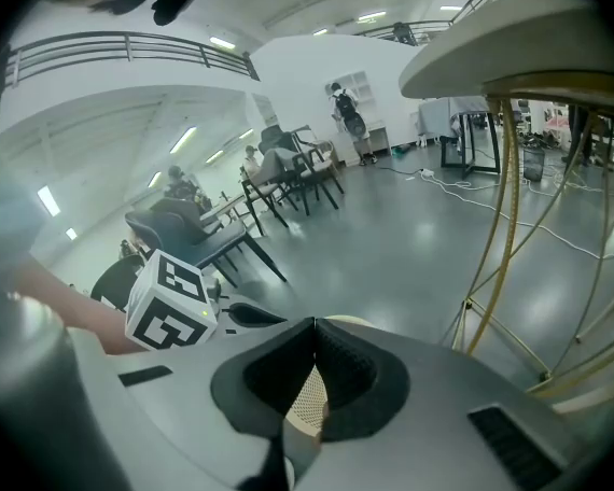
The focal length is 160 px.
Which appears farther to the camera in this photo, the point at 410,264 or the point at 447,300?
the point at 410,264

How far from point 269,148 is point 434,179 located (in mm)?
2276

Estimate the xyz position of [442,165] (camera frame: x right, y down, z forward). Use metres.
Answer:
(1.679, -0.983, 1.508)

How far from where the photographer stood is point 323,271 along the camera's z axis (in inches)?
40.83

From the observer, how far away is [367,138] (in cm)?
276.7

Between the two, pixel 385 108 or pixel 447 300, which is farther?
pixel 385 108

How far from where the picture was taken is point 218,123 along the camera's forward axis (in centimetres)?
375.4

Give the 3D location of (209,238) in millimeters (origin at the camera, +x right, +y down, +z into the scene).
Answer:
(-717, -46, 1095)

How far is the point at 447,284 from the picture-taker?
59.3 cm

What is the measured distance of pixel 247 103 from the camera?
2.827 meters

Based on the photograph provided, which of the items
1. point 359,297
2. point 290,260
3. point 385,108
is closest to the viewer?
point 359,297

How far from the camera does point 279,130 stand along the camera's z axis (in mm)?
2180

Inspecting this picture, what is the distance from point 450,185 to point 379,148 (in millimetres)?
3019

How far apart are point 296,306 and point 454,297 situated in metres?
0.786

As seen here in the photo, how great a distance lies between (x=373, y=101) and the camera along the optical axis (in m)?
2.775

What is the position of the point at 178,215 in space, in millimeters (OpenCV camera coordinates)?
(-945, -206, 1003)

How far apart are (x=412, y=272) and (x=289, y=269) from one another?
0.822 m

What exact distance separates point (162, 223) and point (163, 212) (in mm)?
83

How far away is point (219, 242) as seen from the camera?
3.008 ft

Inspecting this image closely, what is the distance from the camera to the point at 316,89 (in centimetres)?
292.8

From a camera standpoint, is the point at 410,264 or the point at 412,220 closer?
the point at 410,264

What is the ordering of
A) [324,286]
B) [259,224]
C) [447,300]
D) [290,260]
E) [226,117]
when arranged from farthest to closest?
[226,117]
[259,224]
[290,260]
[324,286]
[447,300]

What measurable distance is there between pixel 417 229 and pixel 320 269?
714 mm
